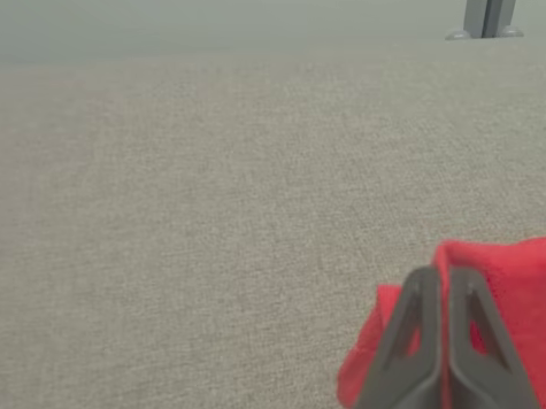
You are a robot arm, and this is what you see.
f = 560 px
**Question:** I want to know how far the surface at <414, 170> is from the camera.
**Answer:** 27.8 cm.

**Question:** Is the surface at <293, 122> more remote from the camera than the surface at <445, 166>?
**Answer:** Yes.

**Question:** So is the surface at <370, 206> further from the camera than 50 cm, would you say?
**Answer:** No.

**Question:** Compute the depth of the surface at <137, 89> in camera coordinates.
**Answer:** 36.4 cm.

**Question:** How far apart are the surface at <293, 122> and the surface at <213, 220> in real space, point to point?
**Answer:** 8.6 cm.

**Question:** Please tell me the depth of the surface at <213, 220> as seen from the camera.
**Answer:** 26.3 cm.

**Question:** In this picture, how far from the camera is the surface at <537, 21>?
**Answer:** 71.1 cm.

**Question:** Measure the straight-line distance from the surface at <137, 89> to the surface at <370, 206>.
**Answer:** 16.9 cm.

